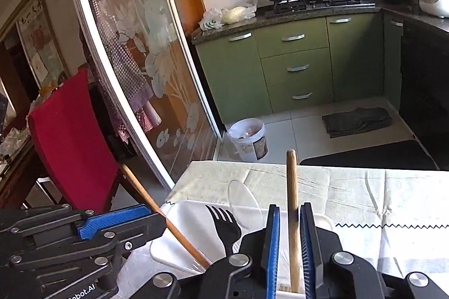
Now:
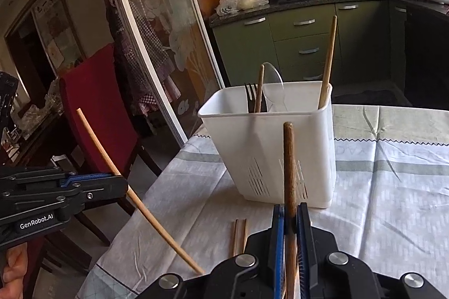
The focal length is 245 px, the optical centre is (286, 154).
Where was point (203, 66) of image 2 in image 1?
[185, 89]
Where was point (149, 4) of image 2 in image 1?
[121, 24]
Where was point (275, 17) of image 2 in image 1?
[262, 33]
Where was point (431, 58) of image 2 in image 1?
[431, 78]
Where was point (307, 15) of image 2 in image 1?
[296, 30]
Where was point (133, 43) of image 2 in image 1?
[103, 71]
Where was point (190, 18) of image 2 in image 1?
[170, 36]
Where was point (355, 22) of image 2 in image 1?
[348, 37]
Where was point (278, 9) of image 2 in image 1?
[265, 24]
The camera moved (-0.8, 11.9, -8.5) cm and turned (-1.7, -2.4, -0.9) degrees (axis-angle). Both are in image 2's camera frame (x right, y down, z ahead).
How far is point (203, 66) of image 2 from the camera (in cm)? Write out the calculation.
Same point in image 1: (185, 89)
Lens distortion: too large to triangulate
Estimated depth ≈ 140.2 cm
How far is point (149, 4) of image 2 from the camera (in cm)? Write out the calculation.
Same point in image 1: (121, 24)
Lens distortion: too large to triangulate
Estimated depth ≈ 79.1 cm
